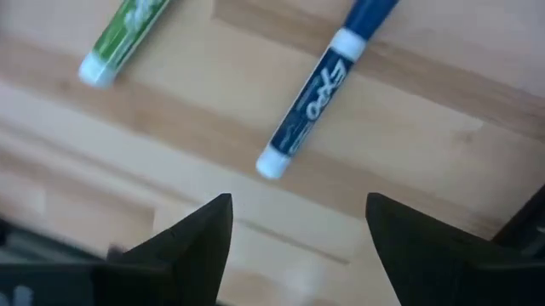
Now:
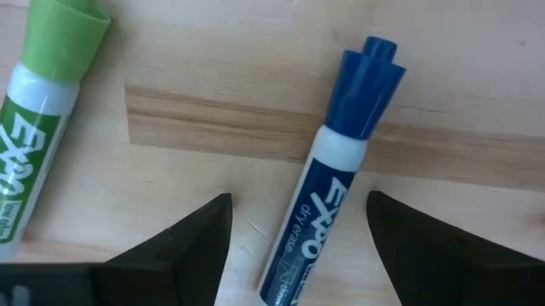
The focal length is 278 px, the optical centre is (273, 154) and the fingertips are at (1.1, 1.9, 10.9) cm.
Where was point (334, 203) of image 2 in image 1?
[335, 78]
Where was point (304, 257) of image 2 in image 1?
[306, 116]
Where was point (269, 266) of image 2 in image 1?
[283, 120]
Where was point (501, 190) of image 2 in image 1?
[443, 105]
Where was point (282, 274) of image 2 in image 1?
[289, 126]
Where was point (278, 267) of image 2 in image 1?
[288, 121]
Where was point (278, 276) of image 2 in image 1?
[286, 127]
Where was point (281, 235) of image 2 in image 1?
[296, 99]
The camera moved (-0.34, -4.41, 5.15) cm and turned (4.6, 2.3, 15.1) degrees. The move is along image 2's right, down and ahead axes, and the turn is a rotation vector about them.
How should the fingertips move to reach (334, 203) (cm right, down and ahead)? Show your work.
Match in image 1: (335, 78)
Lens distortion: small
With the camera's turn undone = (335, 78) rotated by (-4.6, -2.3, -15.1) degrees = (304, 90)
Parallax in y = 90 − 203 = -113 px
Pixels from centre = 90 − 154 = -64 px
Depth = (focal length × move down − pixels from centre × move ahead) ÷ parallax = (278 × (-4.41) − (-64) × 5.15) ÷ (-113) = (-1225.98 − (-329.6)) ÷ (-113) = -896.38 ÷ (-113) = 7.9 cm
Right of the camera = (x − centre x) × depth ÷ focal length = (334 − 273) × 7.9 ÷ 278 = 1.7 cm
Down from the camera = (y − centre y) × depth ÷ focal length = (203 − 154) × 7.9 ÷ 278 = 1.4 cm
Offset = (right, down, depth) − fingertips = (1.7, 1.4, 7.9) − (1.1, 1.9, 10.9) = (0.6, -0.5, -3.0) cm
Between the fingers? maybe
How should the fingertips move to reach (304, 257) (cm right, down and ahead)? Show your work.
Match in image 1: (306, 116)
Lens distortion: small
With the camera's turn undone = (306, 116) rotated by (-4.6, -2.3, -15.1) degrees = (287, 133)
Parallax in y = 133 − 257 = -124 px
Pixels from centre = 133 − 154 = -21 px
Depth = (focal length × move down − pixels from centre × move ahead) ÷ parallax = (278 × (-4.41) − (-21) × 5.15) ÷ (-124) = (-1225.98 − (-108.15)) ÷ (-124) = -1117.83 ÷ (-124) = 9.0 cm
Right of the camera = (x − centre x) × depth ÷ focal length = (304 − 273) × 9.0 ÷ 278 = 1.0 cm
Down from the camera = (y − centre y) × depth ÷ focal length = (257 − 154) × 9.0 ÷ 278 = 3.3 cm
Offset = (right, down, depth) − fingertips = (1.0, 3.3, 9.0) − (1.1, 1.9, 10.9) = (-0.1, 1.4, -1.9) cm
Between the fingers? yes
